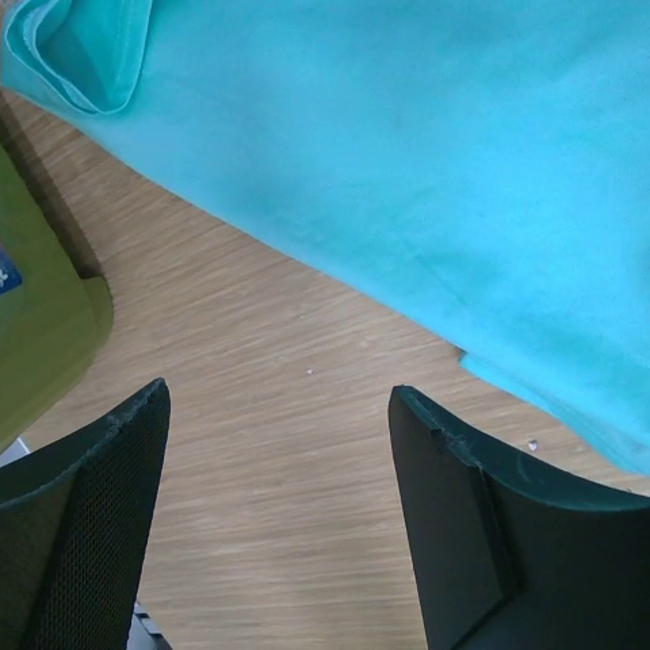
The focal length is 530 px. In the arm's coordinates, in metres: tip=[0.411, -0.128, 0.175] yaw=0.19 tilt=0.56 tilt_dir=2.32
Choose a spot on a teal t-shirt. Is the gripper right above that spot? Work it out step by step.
Teal t-shirt: at (500, 165)
Where the gripper would land: (377, 252)
Gap right in the picture ≈ 0.056 m
Gap up in the picture ≈ 0.047 m
Picture right, in the arm's axes = (cos(yaw), sin(yaw)) = (cos(0.19), sin(0.19)) = (0.982, 0.189)
Picture up, in the arm's axes = (-sin(yaw), cos(yaw)) = (-0.189, 0.982)
Move = gap right × picture right + gap up × picture up = 0.056 × (0.982, 0.189) + 0.047 × (-0.189, 0.982) = (0.046, 0.057) m
Target = tip + move = (0.411, -0.128) + (0.046, 0.057) = (0.457, -0.071) m
Length of the move = √(0.046² + 0.057²) = 0.073 m
Lined up (within 0.02 m)? 0.073 ≥ 0.02, so no
